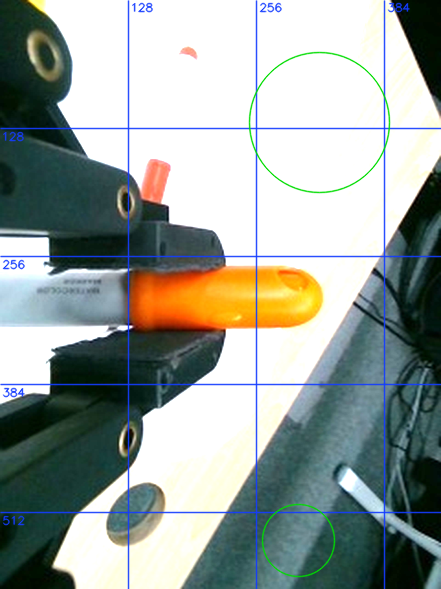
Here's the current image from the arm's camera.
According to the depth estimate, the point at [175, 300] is 10 cm from the camera.
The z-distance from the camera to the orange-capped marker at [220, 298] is 10 cm.
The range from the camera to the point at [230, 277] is 10 cm.
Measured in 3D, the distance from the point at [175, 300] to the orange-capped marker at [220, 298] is 1 cm.
